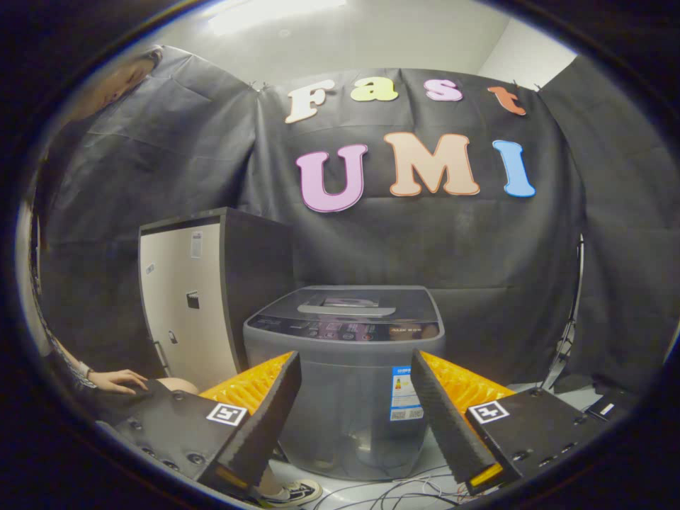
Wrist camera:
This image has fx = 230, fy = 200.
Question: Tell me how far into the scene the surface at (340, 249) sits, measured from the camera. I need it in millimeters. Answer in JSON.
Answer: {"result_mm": 881}

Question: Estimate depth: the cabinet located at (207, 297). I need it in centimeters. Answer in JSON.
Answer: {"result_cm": 42.7}

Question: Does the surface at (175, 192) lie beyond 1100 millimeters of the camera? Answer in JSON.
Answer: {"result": false}

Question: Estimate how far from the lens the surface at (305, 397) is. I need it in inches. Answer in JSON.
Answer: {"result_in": 13.8}

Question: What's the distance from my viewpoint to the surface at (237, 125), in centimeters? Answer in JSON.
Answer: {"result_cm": 86.4}

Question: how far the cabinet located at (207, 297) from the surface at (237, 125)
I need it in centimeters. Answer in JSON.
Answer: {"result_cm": 94.8}

